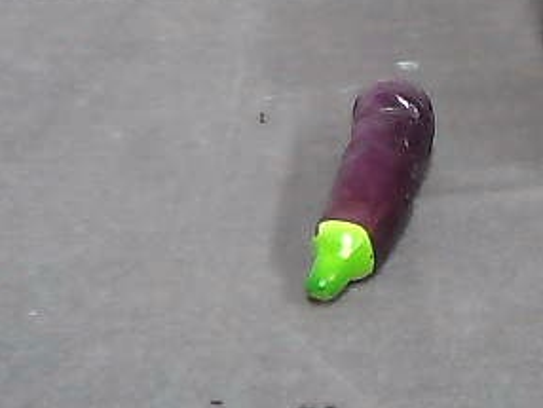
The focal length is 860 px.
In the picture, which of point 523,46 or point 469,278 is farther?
point 523,46

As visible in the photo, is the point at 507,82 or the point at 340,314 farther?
the point at 507,82

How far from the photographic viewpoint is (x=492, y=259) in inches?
14.72

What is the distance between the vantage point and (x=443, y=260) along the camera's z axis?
37.5 cm

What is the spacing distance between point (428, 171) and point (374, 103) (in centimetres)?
4.6

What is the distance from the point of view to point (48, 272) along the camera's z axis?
38.8 centimetres

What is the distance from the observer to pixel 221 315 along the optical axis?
1.152 feet

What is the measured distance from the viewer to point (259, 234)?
0.41m

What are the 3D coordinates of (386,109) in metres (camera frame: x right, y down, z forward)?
(0.057, -0.047, 0.431)

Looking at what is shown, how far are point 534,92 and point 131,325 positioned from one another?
30.9 cm

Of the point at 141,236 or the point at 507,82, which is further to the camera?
the point at 507,82

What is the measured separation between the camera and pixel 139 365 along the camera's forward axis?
32.8cm

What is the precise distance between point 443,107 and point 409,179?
13.2cm

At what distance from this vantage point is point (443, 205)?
417mm

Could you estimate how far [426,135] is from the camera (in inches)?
17.22

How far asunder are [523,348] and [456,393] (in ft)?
0.12

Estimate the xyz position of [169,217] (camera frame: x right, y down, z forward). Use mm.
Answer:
(-50, 7, 425)

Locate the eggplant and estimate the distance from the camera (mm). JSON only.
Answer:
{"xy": [374, 183], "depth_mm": 381}
